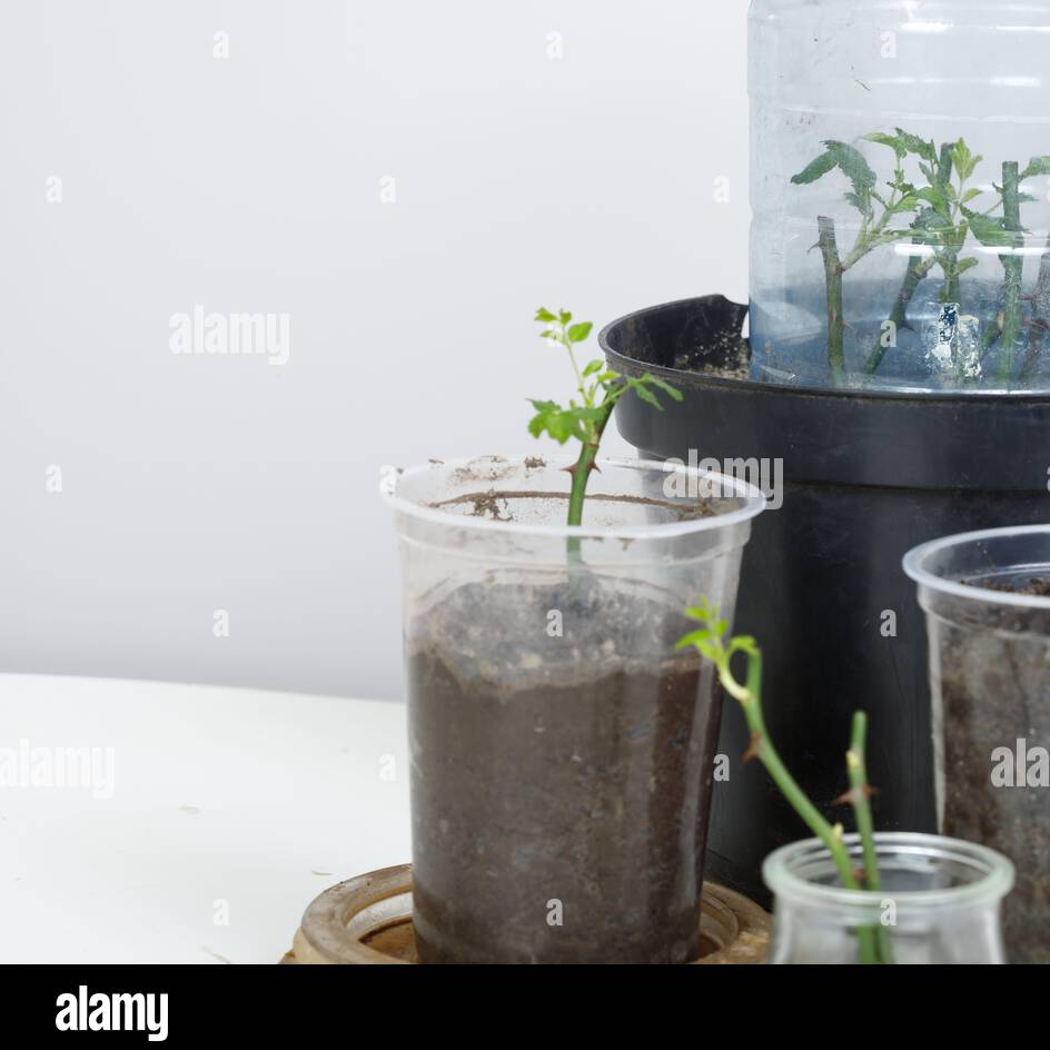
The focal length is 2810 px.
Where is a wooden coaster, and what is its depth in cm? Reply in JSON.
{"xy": [394, 942], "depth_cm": 77.3}
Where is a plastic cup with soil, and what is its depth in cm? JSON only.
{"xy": [562, 705], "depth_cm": 70.0}
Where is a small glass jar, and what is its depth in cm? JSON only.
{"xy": [897, 913], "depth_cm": 63.0}
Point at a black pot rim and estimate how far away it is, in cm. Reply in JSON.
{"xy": [946, 397], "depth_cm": 74.0}
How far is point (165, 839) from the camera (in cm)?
89.5
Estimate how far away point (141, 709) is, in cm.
101.8
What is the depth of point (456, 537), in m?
0.708
